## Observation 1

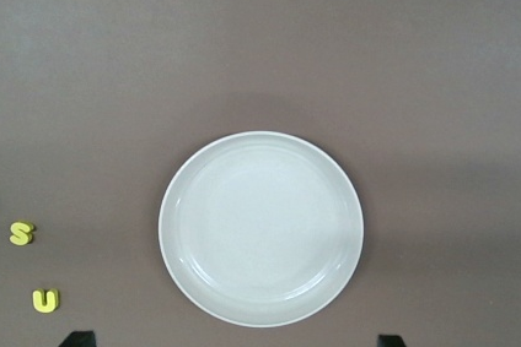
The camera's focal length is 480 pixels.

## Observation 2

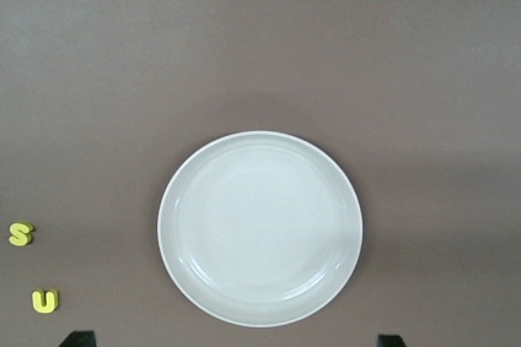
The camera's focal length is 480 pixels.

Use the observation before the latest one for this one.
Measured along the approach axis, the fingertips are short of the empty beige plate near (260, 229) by 318 millimetres.
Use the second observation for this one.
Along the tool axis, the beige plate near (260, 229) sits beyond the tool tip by 318 millimetres.
